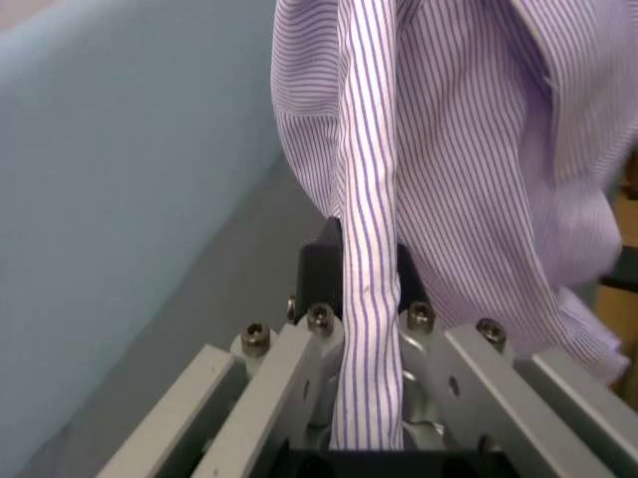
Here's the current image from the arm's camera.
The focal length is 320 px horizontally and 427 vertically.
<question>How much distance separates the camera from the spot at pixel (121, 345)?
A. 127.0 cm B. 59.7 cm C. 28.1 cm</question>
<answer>B. 59.7 cm</answer>
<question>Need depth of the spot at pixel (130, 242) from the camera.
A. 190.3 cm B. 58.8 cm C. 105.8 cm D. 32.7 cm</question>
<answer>B. 58.8 cm</answer>
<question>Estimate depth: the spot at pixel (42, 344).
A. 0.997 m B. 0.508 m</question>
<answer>B. 0.508 m</answer>
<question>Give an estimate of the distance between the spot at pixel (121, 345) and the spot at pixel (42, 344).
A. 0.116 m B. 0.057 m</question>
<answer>A. 0.116 m</answer>
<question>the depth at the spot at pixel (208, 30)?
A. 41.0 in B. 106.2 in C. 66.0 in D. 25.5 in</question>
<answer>D. 25.5 in</answer>
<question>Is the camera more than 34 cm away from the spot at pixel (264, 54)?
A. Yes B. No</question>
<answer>A. Yes</answer>
